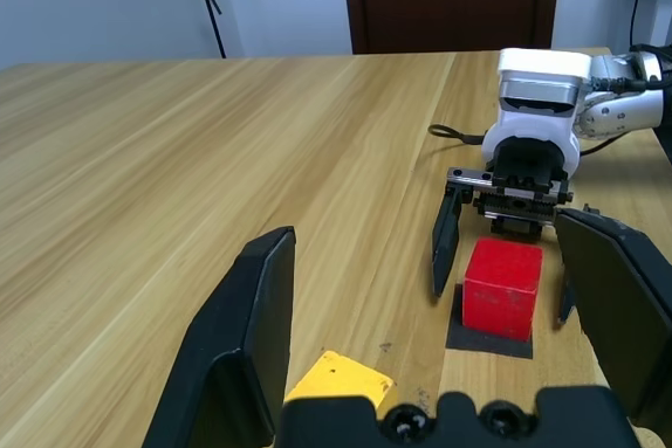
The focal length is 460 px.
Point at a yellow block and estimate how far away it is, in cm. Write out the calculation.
Position in the image: (336, 376)
Edge pixels: (305, 375), (396, 391)
Apparent span = √((396 − 305)² + (391 − 375)²) = 92 px
Real span ≈ 4.4 cm
Distance from the camera = focal length × real span / apparent span = 460 × 4.4 / 92 = 22.0 cm
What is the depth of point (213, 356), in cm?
7.4
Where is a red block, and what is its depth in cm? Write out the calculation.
Position in the image: (500, 289)
Edge pixels: (493, 334), (507, 242)
Apparent span = √((507 − 493)² + (334 − 242)²) = 93 px
Real span ≈ 5.5 cm
Distance from the camera = focal length × real span / apparent span = 460 × 5.5 / 93 = 27.2 cm
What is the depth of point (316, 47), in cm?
202.1
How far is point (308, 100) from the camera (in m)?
0.626
